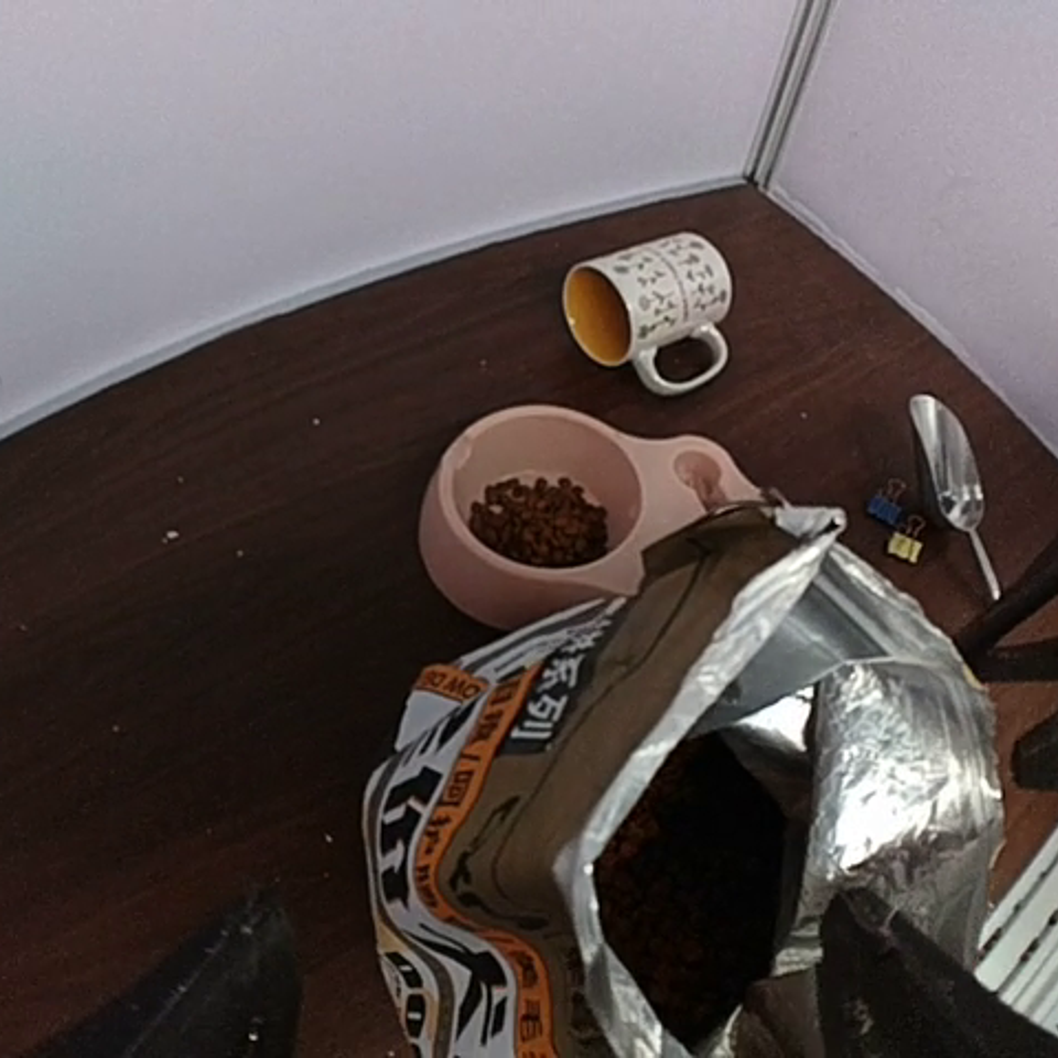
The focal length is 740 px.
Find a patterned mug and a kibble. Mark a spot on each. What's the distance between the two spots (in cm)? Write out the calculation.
Patterned mug: pixel (642, 298), depth ≈ 53.9 cm
Kibble: pixel (543, 523), depth ≈ 49.3 cm
Difference across the image ≈ 18.9 cm
Depth difference = 53.9 - 49.3 = 4.6 cm
Total distance = sqrt(difference across the image^2 + depth difference^2) = sqrt(18.9^2 + 4.6^2) = 19.5 cm
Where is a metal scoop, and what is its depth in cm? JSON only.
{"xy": [951, 479], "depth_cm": 52.8}
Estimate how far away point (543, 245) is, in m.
0.690
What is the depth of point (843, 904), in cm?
8.4
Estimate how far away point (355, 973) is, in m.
0.348
